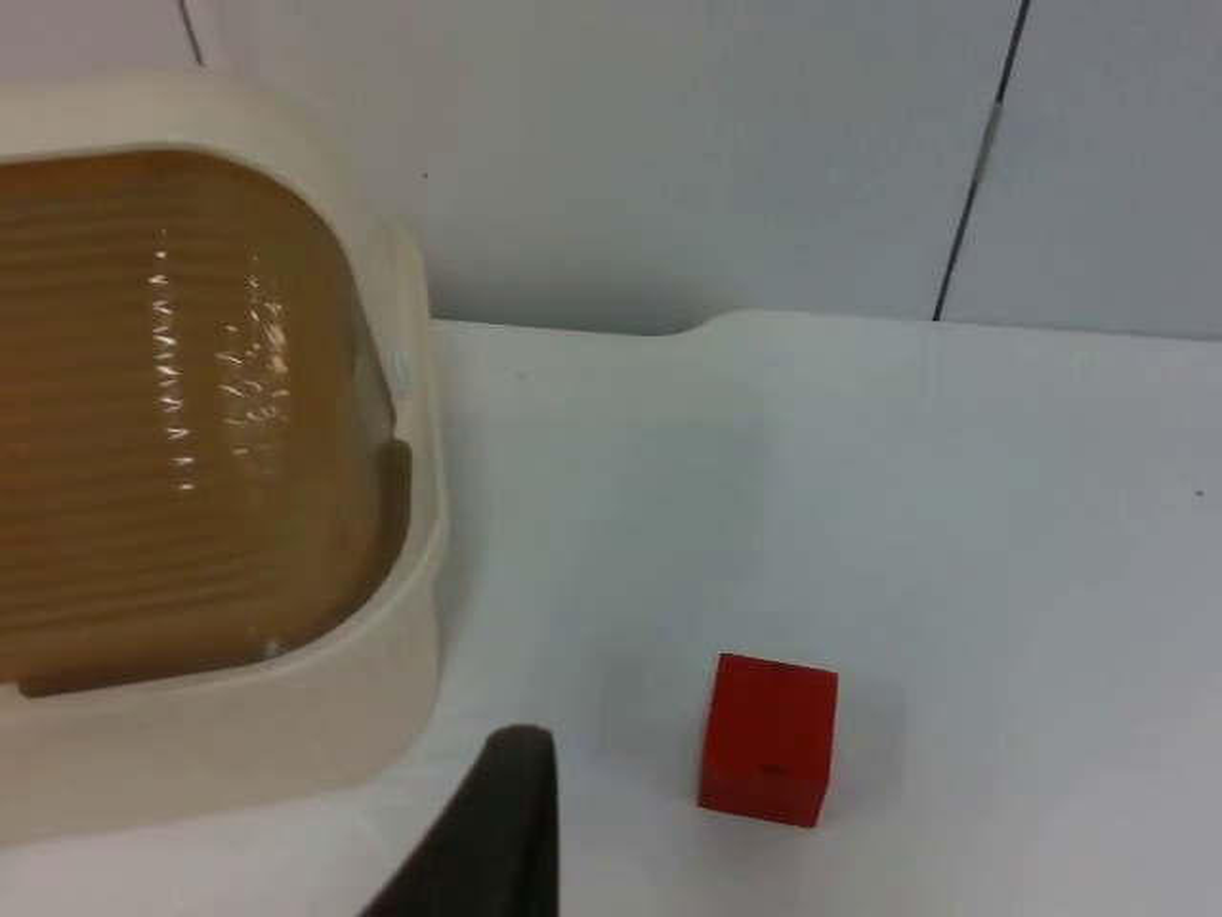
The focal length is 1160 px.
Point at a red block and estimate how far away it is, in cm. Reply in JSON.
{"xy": [766, 768], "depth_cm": 45.9}
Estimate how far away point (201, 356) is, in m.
0.382
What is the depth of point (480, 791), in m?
0.099
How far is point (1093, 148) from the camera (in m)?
0.572
